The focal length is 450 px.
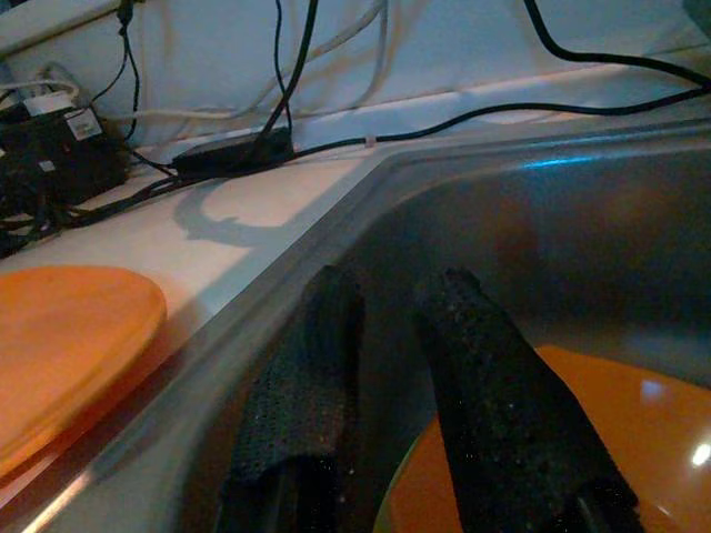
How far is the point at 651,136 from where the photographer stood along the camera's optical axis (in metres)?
0.302

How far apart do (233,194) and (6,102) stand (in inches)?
16.96

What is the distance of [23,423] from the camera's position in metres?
0.154

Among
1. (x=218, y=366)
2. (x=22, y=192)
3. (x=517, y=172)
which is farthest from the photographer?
(x=22, y=192)

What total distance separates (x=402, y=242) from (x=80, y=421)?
0.218 meters

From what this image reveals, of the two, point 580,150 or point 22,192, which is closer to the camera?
point 580,150

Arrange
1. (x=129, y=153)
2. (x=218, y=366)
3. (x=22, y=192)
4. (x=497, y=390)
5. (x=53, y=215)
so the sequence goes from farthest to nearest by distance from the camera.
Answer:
(x=129, y=153)
(x=22, y=192)
(x=53, y=215)
(x=218, y=366)
(x=497, y=390)

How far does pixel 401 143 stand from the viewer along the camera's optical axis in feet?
1.425

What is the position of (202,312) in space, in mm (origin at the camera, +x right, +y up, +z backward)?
(-81, -27, -239)

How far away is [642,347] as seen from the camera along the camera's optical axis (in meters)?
0.334

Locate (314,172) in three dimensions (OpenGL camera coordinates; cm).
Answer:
(-3.8, 8.6, -42.7)

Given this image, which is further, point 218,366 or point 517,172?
point 517,172

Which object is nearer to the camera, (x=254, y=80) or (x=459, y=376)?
(x=459, y=376)

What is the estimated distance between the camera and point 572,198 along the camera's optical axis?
1.051 feet

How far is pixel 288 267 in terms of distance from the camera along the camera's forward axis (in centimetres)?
26.2

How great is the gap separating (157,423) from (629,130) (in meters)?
0.344

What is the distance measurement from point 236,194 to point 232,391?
0.278 metres

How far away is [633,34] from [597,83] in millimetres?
39

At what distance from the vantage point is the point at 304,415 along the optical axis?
0.197ft

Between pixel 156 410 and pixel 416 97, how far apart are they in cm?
36.8

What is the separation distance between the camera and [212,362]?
19.4cm

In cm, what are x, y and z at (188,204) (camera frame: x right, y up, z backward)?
(-16.4, 5.6, -43.8)

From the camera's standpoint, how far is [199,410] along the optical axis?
0.170m
